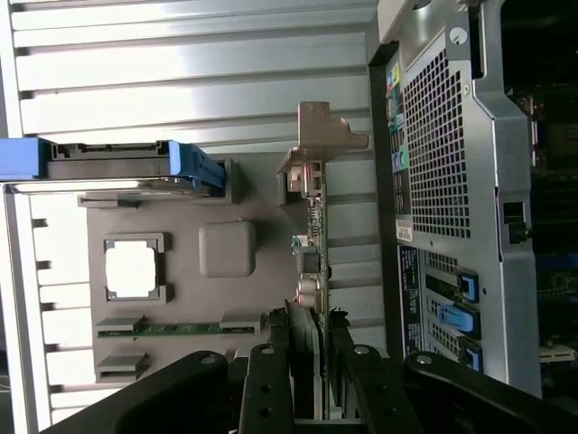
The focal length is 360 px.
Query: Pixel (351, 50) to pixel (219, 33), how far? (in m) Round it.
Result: About 0.12 meters
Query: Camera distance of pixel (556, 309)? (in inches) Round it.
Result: About 13 inches
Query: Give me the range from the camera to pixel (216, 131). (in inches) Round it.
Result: About 13 inches
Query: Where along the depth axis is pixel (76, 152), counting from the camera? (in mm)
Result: About 178 millimeters
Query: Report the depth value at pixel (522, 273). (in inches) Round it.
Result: About 7 inches
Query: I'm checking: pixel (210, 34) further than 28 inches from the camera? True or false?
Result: False
